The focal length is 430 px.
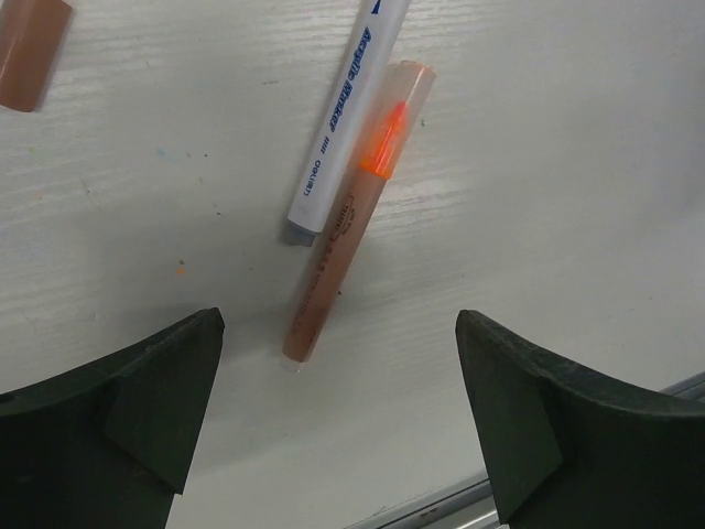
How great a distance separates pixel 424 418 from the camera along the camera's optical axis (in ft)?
0.699

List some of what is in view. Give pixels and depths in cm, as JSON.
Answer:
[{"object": "orange highlighter", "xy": [353, 216], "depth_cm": 15.3}, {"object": "white marker", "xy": [342, 121], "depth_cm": 14.0}]

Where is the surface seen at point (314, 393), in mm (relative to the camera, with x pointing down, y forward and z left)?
(52, 183, 17)

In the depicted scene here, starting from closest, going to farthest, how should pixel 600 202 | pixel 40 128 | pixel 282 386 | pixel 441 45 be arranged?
pixel 40 128 → pixel 441 45 → pixel 282 386 → pixel 600 202

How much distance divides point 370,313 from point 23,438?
130 millimetres

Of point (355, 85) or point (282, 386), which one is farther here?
point (282, 386)

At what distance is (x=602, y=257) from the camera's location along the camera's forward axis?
21.7 centimetres

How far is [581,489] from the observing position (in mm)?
70

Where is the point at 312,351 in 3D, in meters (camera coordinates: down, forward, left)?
(0.031, 0.169, 0.017)

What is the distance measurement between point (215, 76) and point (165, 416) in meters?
0.097

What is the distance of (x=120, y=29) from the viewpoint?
0.383 feet

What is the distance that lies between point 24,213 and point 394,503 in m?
0.210

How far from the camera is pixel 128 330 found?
5.75 inches

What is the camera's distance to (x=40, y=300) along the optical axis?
13.3 cm

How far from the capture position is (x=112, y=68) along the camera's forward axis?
11.9cm

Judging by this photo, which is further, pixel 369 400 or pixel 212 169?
pixel 369 400

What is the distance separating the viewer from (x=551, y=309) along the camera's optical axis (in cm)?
21.8

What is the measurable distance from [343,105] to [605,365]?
0.715ft
